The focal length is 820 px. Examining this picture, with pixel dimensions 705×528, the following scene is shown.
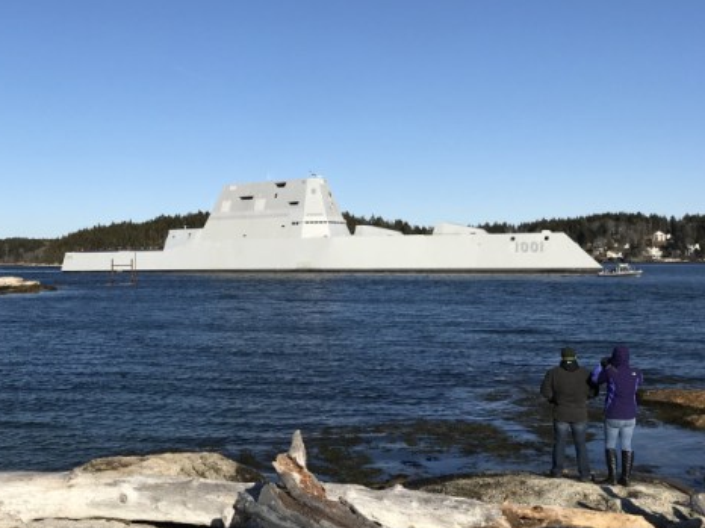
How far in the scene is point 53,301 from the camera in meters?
48.3

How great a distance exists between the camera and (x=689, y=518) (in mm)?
7086

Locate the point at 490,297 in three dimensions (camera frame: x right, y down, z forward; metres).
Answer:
(7.94, 1.90, 48.60)

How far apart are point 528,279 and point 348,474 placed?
63167mm

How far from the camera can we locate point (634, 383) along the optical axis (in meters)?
8.99

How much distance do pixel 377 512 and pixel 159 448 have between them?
252 inches

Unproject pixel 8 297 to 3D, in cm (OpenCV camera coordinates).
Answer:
(-2284, 226, 5300)

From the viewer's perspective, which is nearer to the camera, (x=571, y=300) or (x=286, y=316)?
(x=286, y=316)

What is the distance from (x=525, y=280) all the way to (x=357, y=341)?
44.5 metres

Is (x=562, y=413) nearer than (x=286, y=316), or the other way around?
(x=562, y=413)

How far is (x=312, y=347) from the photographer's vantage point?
25.1 meters

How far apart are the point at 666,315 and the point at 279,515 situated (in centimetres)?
3566

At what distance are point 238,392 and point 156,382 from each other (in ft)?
7.35

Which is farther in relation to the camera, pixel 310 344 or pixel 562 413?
pixel 310 344

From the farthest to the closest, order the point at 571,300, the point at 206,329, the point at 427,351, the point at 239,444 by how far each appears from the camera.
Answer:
the point at 571,300
the point at 206,329
the point at 427,351
the point at 239,444

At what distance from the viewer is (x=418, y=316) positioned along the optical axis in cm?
3525

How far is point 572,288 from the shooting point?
58.6 meters

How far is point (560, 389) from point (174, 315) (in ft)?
96.9

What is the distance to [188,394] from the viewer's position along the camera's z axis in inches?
650

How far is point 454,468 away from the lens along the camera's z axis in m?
10.9

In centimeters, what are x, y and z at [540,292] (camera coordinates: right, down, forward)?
(1169, 176, 5275)

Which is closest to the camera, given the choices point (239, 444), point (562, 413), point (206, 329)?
point (562, 413)

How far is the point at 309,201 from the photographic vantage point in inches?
2908
